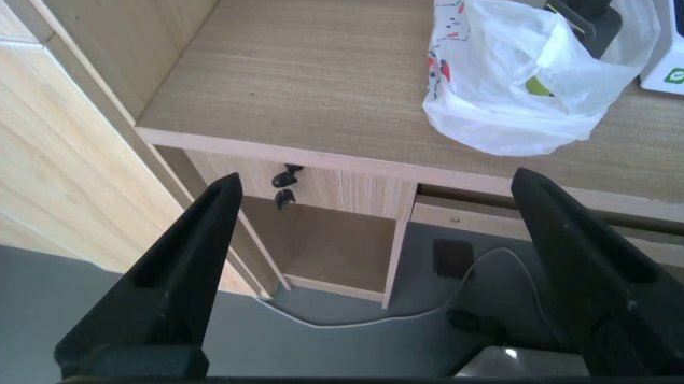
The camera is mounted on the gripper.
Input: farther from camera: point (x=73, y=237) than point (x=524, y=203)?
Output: yep
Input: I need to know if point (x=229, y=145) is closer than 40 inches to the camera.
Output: yep
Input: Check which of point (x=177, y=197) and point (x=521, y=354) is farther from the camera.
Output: That's point (x=521, y=354).
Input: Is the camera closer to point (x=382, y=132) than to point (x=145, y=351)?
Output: nope
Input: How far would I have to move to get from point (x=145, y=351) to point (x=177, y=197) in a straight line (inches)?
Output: Roughly 18.4 inches in a straight line.
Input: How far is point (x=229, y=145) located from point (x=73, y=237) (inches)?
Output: Estimated: 23.3 inches.
